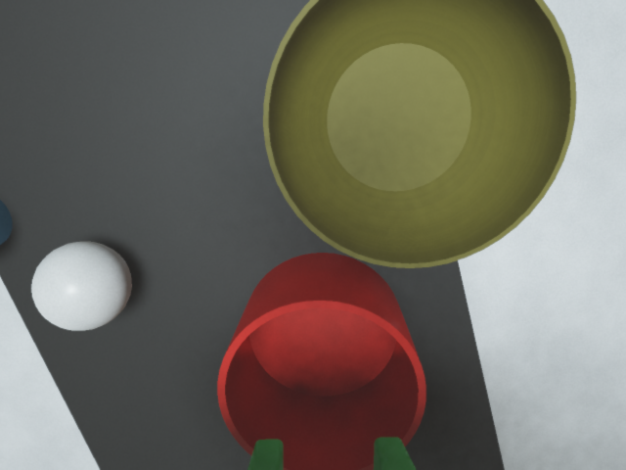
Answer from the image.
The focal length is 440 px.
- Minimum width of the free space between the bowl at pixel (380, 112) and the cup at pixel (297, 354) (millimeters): 13
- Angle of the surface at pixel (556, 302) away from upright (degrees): 90
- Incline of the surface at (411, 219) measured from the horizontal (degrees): 53
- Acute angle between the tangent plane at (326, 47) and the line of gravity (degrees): 36
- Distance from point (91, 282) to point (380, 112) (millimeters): 141
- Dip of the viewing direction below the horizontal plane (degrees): 74
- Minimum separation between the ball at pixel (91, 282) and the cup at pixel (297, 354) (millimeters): 52
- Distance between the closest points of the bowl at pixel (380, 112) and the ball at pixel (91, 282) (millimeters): 86
